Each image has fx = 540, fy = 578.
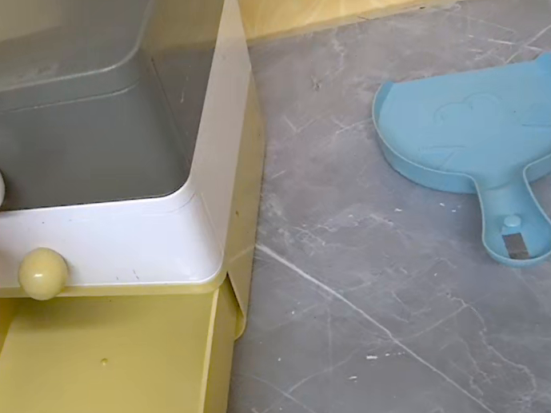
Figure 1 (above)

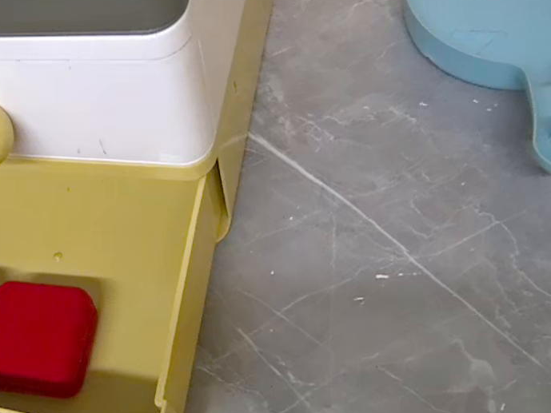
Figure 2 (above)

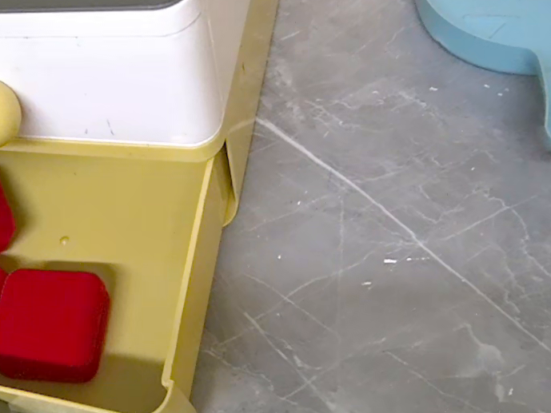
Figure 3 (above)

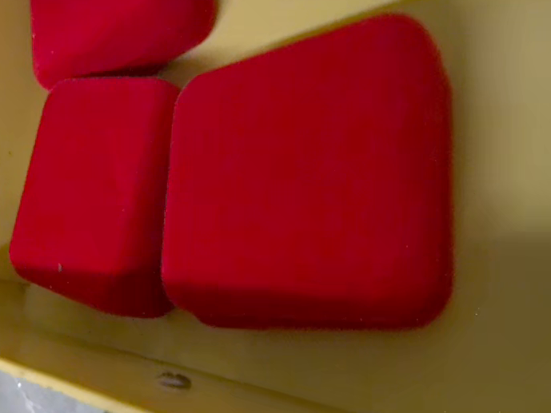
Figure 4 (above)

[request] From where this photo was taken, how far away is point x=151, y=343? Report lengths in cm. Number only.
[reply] 14.6
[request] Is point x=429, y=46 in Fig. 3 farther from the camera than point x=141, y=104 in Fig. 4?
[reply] yes
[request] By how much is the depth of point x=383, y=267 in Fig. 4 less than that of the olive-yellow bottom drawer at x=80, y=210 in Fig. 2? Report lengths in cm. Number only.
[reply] 22.6
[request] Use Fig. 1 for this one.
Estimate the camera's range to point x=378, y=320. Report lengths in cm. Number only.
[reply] 37.1
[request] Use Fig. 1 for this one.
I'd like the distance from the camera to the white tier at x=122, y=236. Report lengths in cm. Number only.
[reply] 28.5
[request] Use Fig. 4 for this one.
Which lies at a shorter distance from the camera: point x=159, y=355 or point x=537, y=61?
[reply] point x=537, y=61
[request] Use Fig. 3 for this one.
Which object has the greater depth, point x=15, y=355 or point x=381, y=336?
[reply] point x=381, y=336
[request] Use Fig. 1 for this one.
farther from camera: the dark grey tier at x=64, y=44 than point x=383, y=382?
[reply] no
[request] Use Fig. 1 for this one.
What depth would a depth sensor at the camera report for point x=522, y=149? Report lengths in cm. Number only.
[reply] 44.4
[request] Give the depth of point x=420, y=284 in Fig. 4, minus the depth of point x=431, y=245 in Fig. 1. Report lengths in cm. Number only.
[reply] -30.4
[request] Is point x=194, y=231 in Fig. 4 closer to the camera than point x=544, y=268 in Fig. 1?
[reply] yes
